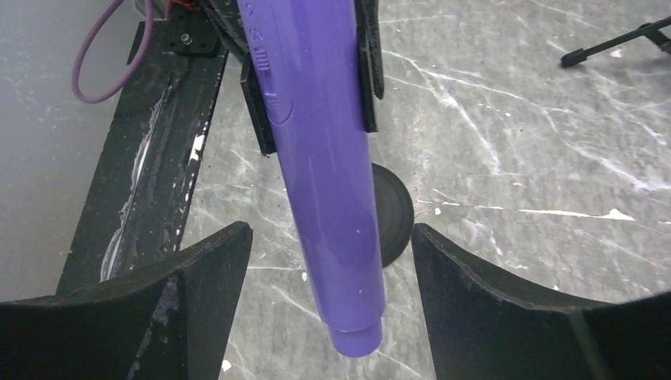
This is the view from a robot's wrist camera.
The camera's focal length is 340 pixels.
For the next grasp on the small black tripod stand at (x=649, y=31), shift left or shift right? Right, that's it.
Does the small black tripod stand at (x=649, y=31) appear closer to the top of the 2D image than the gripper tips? Yes.
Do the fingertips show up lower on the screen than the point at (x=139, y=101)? Yes.
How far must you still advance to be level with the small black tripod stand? Estimated 0.234 m.
